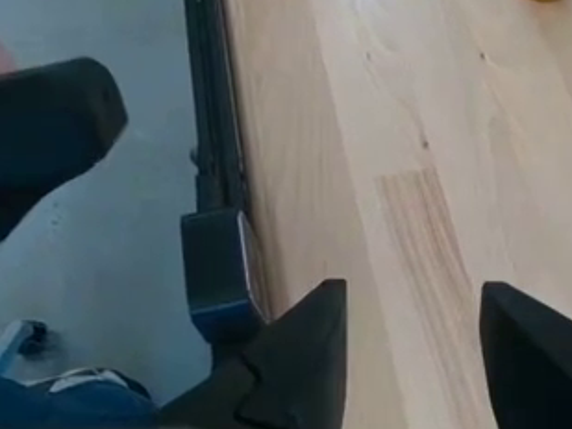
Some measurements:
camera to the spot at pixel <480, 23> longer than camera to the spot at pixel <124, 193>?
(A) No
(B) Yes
A
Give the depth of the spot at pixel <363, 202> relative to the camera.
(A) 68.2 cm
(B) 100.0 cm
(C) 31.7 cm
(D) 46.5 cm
C
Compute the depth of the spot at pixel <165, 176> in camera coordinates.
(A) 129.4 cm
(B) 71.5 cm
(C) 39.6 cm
A
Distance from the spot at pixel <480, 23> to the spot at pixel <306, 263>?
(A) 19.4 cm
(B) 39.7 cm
A
